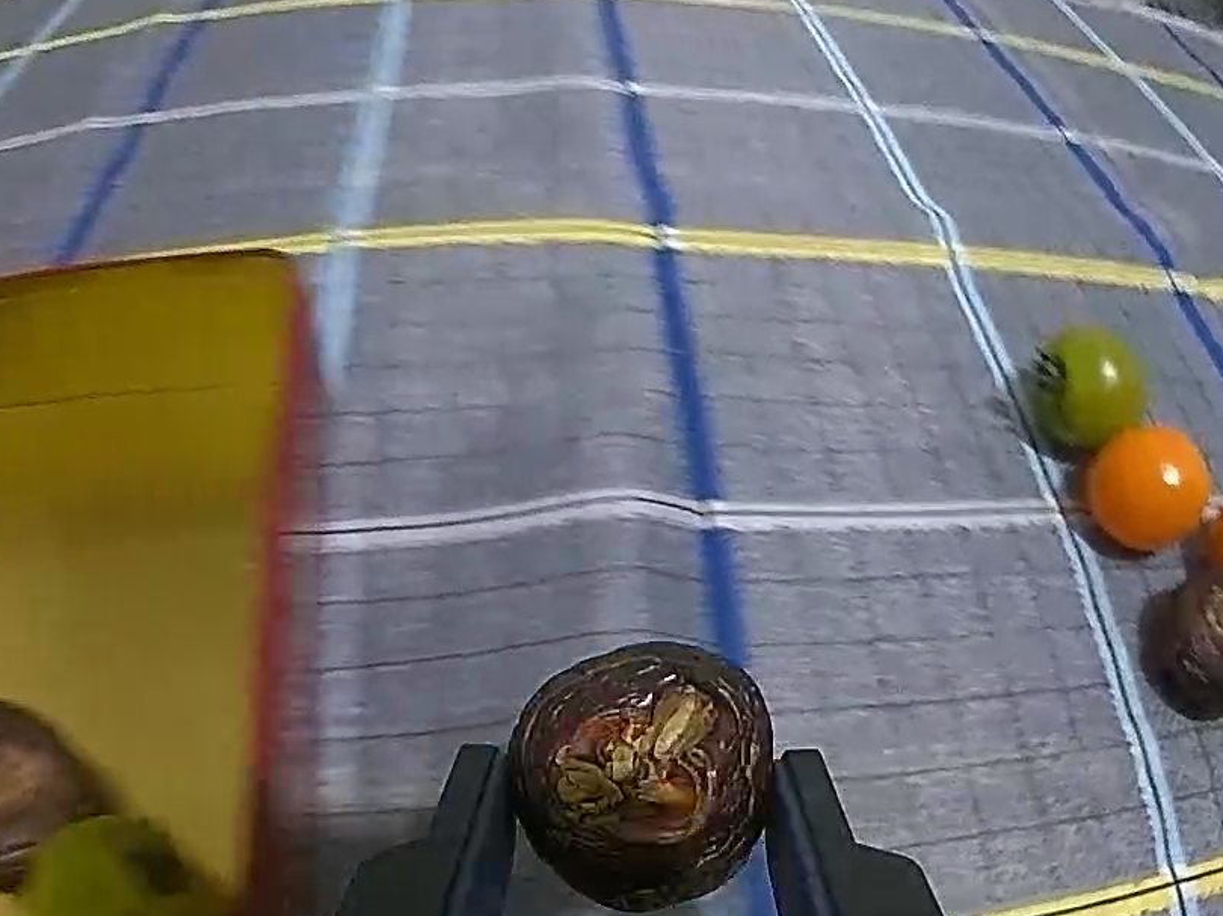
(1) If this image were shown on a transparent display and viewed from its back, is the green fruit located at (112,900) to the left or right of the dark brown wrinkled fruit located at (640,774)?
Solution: right
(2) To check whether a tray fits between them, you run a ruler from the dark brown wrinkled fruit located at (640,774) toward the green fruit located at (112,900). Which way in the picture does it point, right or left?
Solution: left
